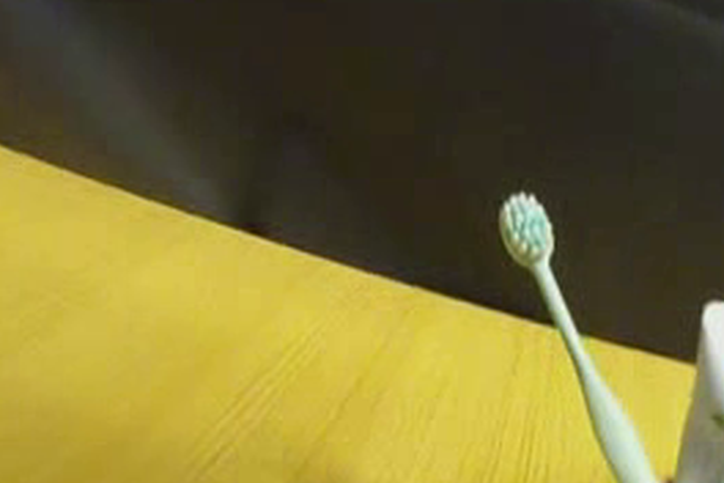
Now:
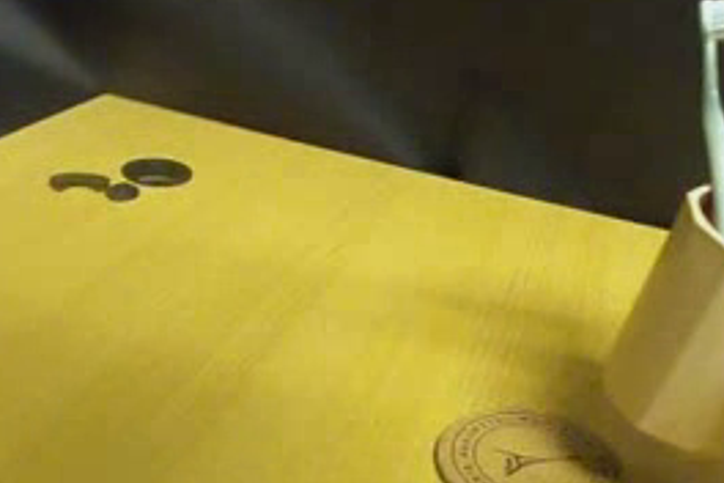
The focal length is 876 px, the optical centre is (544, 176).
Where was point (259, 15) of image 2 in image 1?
[41, 22]
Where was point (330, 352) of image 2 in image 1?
out of view
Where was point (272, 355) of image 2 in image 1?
out of view
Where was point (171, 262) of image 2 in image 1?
out of view
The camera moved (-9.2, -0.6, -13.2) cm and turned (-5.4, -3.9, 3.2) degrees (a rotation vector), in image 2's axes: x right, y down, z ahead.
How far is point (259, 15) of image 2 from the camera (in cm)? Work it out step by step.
Same point in image 1: (41, 22)
Lens distortion: too large to triangulate
Depth by eye ≈ 68.1 cm
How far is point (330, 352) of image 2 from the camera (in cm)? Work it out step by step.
Same point in image 1: out of view, so can't triangulate
Depth by eye ≈ 46.4 cm
